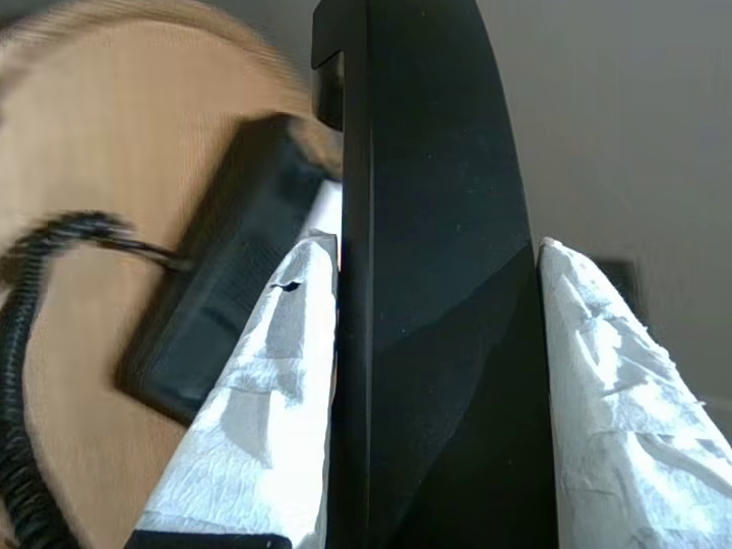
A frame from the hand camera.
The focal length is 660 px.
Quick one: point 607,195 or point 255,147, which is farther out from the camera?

point 607,195

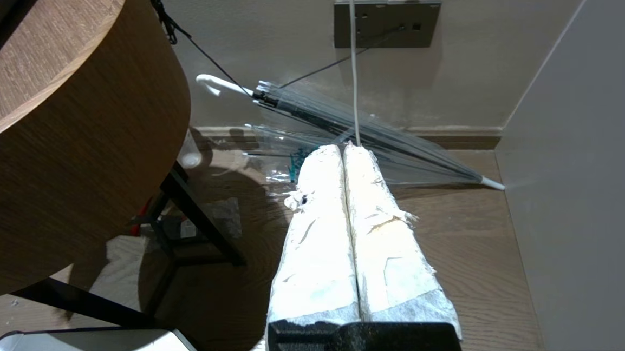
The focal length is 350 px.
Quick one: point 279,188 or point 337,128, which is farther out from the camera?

point 279,188

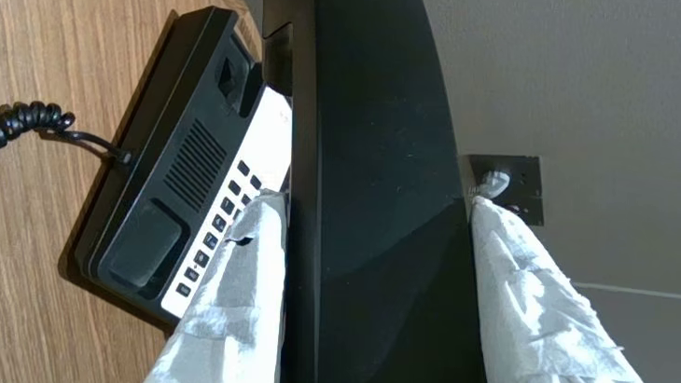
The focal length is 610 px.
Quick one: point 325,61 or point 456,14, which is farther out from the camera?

point 456,14

